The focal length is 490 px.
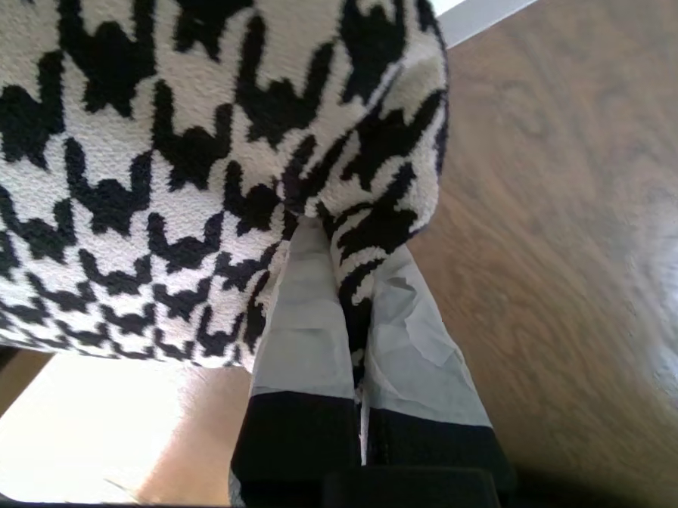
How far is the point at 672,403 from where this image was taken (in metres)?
0.404

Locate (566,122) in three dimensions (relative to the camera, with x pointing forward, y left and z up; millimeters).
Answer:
(276, -123, 72)

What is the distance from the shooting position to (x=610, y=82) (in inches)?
10.06

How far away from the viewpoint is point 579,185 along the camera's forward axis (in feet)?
0.981

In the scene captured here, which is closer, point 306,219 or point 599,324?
point 306,219

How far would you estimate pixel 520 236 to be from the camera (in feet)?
1.106

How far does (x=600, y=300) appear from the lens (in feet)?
1.165

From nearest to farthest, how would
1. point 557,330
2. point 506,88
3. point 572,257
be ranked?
point 506,88
point 572,257
point 557,330

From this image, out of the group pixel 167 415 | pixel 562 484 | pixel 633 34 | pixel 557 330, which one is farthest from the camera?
pixel 167 415

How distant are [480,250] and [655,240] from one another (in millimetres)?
103

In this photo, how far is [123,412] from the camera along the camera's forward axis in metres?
0.886

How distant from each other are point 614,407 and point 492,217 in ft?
0.743

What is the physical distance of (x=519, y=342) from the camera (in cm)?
41.0

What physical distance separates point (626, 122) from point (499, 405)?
0.305 metres

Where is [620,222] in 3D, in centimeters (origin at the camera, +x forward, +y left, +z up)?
(30.8, -16.9, 1.9)

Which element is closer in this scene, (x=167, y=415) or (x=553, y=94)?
(x=553, y=94)

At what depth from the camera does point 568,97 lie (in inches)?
10.46

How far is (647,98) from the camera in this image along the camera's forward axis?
0.839 ft

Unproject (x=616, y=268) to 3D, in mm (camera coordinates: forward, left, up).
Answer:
(332, -180, -10)

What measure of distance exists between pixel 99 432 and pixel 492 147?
1084 mm

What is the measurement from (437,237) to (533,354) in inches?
5.54

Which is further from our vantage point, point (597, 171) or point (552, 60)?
point (597, 171)
